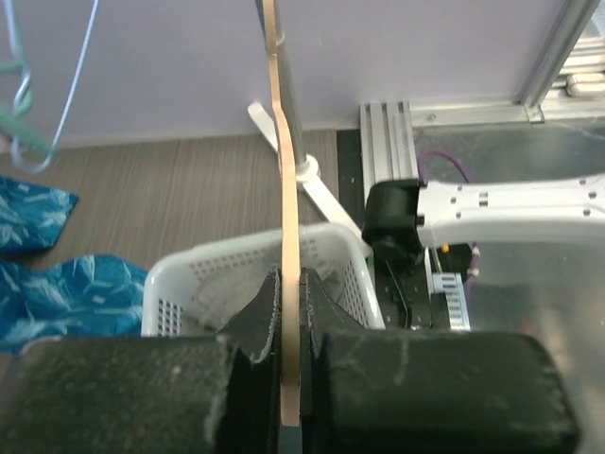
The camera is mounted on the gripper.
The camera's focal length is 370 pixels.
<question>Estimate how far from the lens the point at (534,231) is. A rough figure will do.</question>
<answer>~36 centimeters</answer>
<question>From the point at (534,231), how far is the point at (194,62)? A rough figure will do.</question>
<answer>~56 centimeters</answer>
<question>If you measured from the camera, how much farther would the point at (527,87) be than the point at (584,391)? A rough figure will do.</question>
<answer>~20 centimeters</answer>
